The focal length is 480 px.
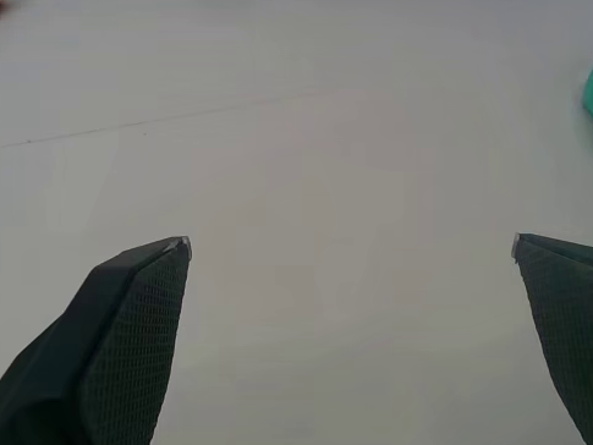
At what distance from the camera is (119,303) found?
0.230ft

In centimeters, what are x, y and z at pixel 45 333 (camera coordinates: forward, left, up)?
(6.7, 3.4, -1.5)

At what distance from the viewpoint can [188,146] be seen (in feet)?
0.854

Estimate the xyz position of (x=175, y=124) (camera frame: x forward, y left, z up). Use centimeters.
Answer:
(27.9, 7.0, 5.7)

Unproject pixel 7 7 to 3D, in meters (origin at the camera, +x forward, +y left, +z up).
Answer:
(0.517, 0.310, 0.231)

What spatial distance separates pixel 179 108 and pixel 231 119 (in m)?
0.040

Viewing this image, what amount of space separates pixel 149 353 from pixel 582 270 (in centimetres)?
7.1

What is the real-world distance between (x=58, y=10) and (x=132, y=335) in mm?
523

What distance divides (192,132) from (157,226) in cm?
7.8

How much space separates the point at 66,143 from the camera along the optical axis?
0.912 feet

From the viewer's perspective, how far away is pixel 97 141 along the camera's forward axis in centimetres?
27.5

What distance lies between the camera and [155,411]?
0.083 metres

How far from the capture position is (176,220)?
0.700 feet

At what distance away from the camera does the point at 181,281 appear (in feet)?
0.325

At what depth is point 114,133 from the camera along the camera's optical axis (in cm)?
28.0

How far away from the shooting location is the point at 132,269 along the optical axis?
77 mm
